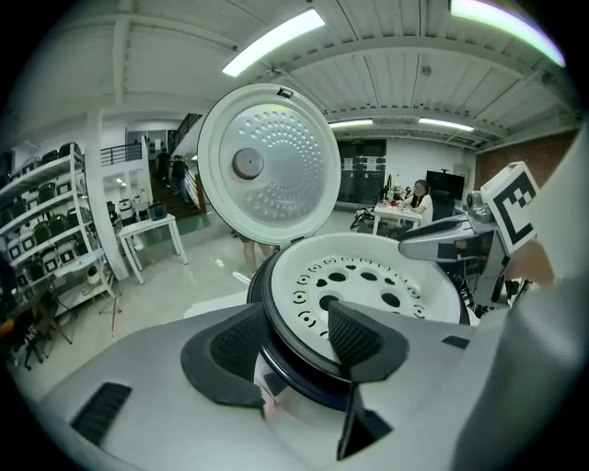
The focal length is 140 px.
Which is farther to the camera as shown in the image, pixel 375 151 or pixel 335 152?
pixel 375 151

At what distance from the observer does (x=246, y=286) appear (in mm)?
1480

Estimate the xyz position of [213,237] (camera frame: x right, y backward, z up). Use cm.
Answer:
(-171.6, -266.4, -6.0)

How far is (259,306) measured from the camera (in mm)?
98

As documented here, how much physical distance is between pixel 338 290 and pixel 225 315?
13.4 cm

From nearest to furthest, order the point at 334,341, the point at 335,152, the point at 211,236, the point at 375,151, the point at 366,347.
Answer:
the point at 366,347 → the point at 334,341 → the point at 335,152 → the point at 211,236 → the point at 375,151

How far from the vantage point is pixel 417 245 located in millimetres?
142

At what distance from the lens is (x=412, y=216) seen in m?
1.360

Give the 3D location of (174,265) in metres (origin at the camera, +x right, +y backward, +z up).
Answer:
(-1.925, -1.762, -0.484)

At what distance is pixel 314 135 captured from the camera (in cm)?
23.2

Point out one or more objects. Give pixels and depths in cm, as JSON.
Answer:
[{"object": "white tray", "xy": [368, 281], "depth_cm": 18.1}]

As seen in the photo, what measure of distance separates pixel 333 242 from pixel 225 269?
1913 millimetres

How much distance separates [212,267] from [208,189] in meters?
2.053

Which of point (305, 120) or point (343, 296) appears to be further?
point (305, 120)

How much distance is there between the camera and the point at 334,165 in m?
0.274

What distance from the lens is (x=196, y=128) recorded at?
284.3 cm

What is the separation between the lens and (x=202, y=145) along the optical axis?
124 mm

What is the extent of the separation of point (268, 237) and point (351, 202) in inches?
191.86
